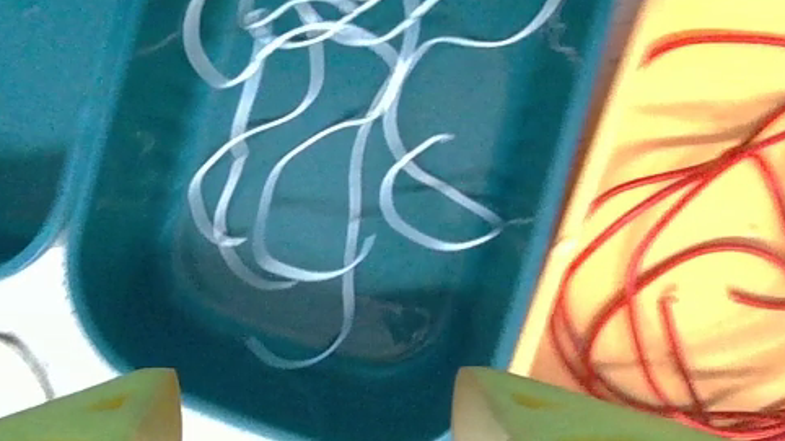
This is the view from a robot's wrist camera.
1. Which way, left or right, is the correct direction to pan the camera to centre the dark teal oblong plastic tray at x=162, y=303?
left
2. If only the right half of the picture were kept, would the part of the dark teal oblong plastic tray at x=162, y=303 be cropped out?
yes
